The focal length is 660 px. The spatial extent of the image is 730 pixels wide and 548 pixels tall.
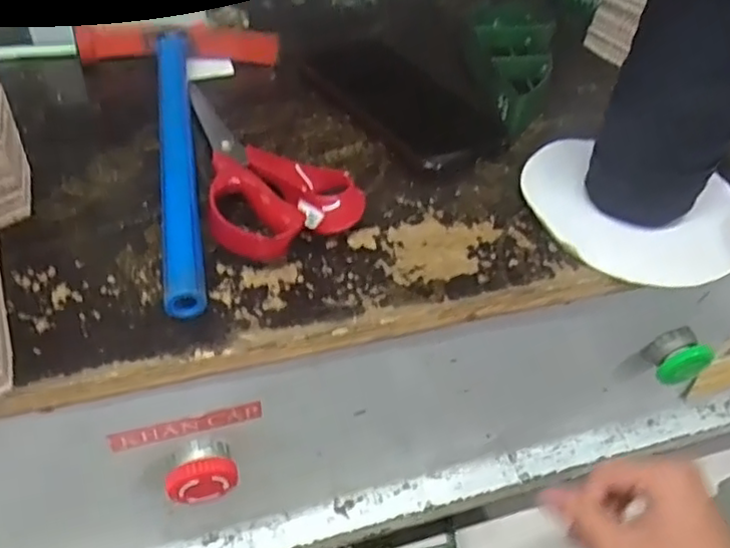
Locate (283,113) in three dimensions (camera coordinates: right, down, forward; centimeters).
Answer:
(-5.8, -11.3, 46.5)

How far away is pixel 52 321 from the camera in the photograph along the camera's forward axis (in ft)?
1.049

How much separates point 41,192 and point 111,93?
4.62 inches

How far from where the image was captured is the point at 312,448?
19.67 inches

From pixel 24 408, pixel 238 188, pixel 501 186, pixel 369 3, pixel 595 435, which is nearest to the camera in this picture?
pixel 24 408

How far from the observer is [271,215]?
0.356 m

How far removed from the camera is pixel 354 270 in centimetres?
35.6

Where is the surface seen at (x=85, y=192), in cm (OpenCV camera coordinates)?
(-16.7, -4.9, 39.4)

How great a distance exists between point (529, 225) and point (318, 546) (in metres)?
0.276

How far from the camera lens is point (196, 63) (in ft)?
1.650

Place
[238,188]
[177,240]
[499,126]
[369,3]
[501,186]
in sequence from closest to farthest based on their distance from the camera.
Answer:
1. [177,240]
2. [238,188]
3. [501,186]
4. [499,126]
5. [369,3]

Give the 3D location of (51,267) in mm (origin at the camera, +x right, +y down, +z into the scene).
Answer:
(-165, -3, 346)

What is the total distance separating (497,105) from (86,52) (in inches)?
11.84

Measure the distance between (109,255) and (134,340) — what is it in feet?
0.213

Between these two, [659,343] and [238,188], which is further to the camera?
[659,343]

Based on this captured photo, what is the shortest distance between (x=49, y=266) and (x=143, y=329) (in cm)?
7.2

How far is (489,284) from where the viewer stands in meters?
0.354

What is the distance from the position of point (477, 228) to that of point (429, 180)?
1.99 inches

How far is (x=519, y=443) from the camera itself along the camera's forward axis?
1.739 ft

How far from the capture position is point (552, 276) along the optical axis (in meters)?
0.362

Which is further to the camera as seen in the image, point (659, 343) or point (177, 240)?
point (659, 343)

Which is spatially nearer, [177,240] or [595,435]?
[177,240]

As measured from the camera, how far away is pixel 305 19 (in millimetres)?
564
